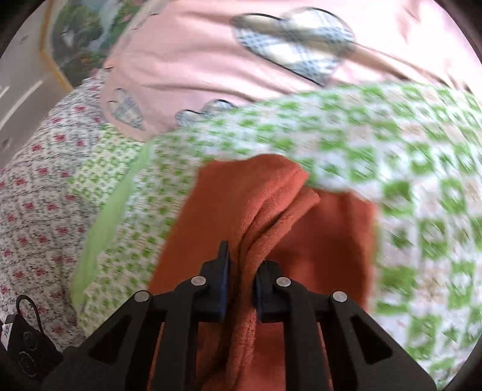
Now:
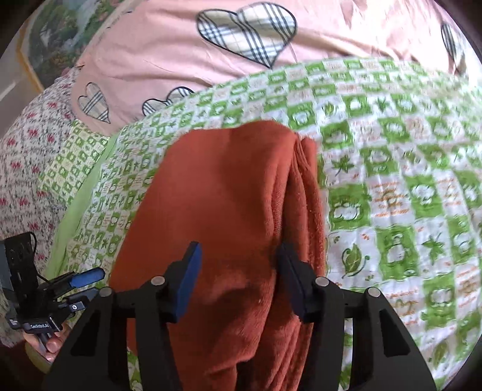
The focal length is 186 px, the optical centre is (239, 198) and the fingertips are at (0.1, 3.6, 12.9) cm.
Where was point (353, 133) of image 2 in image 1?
[415, 200]
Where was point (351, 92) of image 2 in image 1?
[415, 137]
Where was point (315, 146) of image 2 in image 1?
[371, 209]
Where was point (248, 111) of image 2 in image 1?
[301, 146]
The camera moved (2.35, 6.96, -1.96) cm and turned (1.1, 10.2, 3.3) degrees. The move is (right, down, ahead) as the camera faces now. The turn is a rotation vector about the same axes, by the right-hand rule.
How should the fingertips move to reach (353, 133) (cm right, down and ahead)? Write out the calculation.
Same point in image 1: (415, 200)
Lens distortion: too large to triangulate
Depth by eye ≈ 17.7 cm
Right of the camera ≈ 13.3 cm
Down from the camera ≈ -7.6 cm
Offset = (right, down, depth) - fingertips = (13.3, -7.6, 17.7) - (0.1, 3.6, 12.9) = (13.2, -11.2, 4.8) cm
If I closed now, would that point be between the fingertips? no
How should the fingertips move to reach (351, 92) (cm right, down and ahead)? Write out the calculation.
Same point in image 1: (415, 137)
Lens distortion: too large to triangulate
Depth by eye ≈ 20.3 cm
Right of the camera ≈ 16.5 cm
Down from the camera ≈ -15.7 cm
Offset = (right, down, depth) - fingertips = (16.5, -15.7, 20.3) - (0.1, 3.6, 12.9) = (16.4, -19.3, 7.4) cm
If I closed now, would that point be between the fingertips? no
